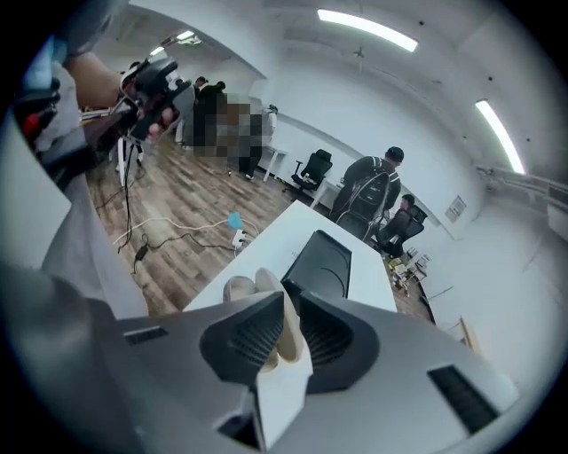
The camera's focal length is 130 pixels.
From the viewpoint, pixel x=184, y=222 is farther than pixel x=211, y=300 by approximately 80.0cm.
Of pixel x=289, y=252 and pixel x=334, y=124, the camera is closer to pixel x=289, y=252.
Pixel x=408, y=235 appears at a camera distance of 146.6cm.
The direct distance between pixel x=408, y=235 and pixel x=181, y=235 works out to 256.3cm.
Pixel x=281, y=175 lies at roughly 276.1cm from the camera.
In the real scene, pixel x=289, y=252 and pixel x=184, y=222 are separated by 108.9cm, point to point.
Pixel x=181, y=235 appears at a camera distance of 88.8cm.
